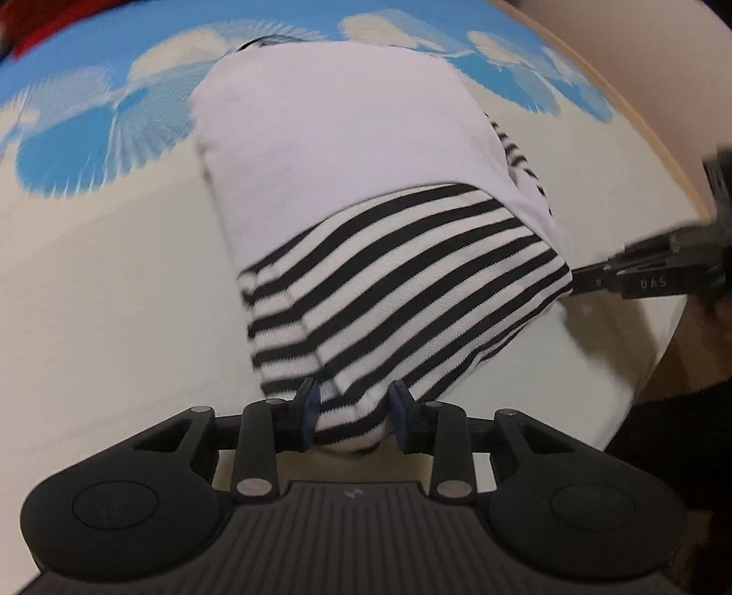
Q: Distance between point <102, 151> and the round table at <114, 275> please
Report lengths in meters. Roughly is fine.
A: They're about 0.15 m apart.
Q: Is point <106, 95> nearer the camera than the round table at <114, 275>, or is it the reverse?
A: the round table at <114, 275>
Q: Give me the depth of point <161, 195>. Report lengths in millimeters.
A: About 214 mm.
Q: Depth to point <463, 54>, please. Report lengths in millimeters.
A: Maybe 460 mm.
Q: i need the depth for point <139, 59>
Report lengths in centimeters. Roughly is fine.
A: It's roughly 29 cm from the lens.
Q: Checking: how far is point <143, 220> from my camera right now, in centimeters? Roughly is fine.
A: I'd estimate 20 cm.
